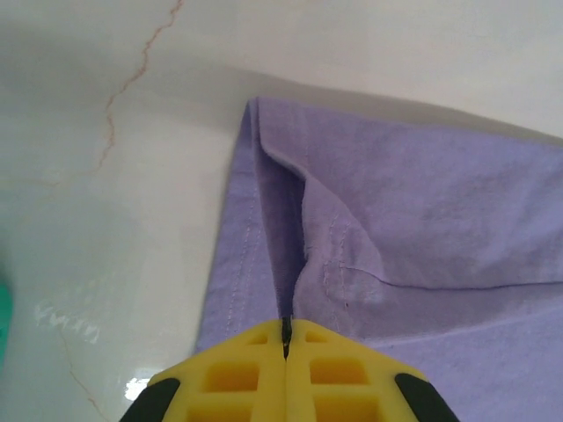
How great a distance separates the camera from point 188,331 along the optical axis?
0.185 meters

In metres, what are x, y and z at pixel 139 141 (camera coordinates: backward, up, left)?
(-0.174, 0.035, 0.072)

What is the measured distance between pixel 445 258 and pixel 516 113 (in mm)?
97

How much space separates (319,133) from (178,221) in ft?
0.289

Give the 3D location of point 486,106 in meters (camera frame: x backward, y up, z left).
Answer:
(-0.202, 0.061, -0.120)

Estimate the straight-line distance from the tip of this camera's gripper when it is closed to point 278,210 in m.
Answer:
0.087

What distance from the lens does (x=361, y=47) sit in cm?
18.8

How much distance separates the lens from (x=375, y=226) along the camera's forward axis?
19.5 cm

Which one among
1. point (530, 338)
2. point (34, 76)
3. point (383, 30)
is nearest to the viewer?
point (34, 76)

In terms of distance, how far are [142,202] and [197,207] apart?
0.092 feet

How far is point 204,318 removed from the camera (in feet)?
0.608

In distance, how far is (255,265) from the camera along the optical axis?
0.611 feet

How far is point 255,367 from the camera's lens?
2.81 inches

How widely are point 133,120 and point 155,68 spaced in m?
0.029

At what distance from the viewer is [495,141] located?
20.1cm

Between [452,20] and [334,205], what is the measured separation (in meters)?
0.126

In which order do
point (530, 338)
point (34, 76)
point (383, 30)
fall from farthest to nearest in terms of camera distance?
point (530, 338) → point (383, 30) → point (34, 76)

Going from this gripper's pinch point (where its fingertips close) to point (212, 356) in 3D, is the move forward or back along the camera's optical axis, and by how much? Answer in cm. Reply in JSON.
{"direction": "back", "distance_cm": 2.2}

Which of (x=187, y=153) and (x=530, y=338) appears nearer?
(x=187, y=153)

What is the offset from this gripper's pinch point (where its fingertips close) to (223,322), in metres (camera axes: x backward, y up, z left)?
(-0.094, -0.026, 0.033)

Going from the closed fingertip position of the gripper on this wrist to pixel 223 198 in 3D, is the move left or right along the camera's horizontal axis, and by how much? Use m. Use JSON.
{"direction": "left", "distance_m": 0.032}

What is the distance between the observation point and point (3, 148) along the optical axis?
0.165m

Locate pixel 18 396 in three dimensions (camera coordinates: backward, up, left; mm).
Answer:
(-175, -95, 135)

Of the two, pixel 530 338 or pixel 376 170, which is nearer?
pixel 376 170

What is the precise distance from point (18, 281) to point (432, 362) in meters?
0.233

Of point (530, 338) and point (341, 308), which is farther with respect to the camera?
point (530, 338)

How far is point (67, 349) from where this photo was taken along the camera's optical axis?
0.580 feet
